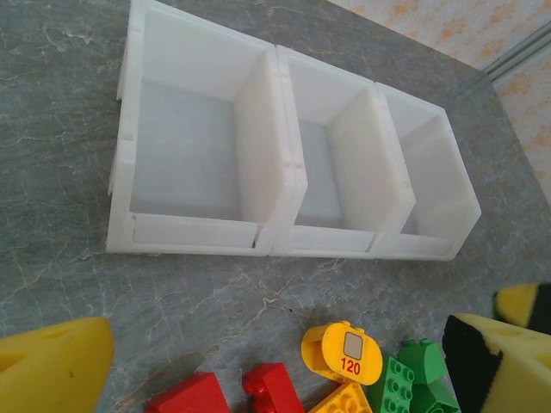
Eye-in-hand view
Which side of the image, right or left, is farther from the green lego at (422, 356)? Answer: left
Which image direction, right or left, takes a centred tool away from the green lego at (422, 356)? Answer: left
